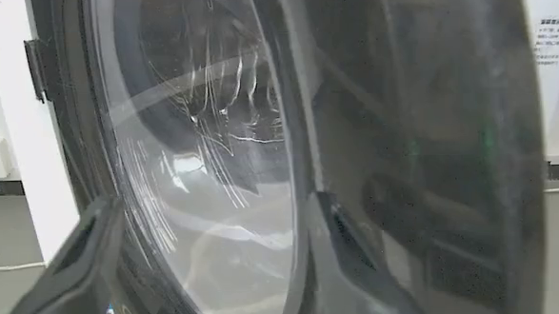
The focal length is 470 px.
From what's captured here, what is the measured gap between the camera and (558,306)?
32.35 inches

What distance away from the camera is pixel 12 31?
447 mm

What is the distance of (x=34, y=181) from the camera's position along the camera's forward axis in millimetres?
522

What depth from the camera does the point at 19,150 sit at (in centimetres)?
50.3
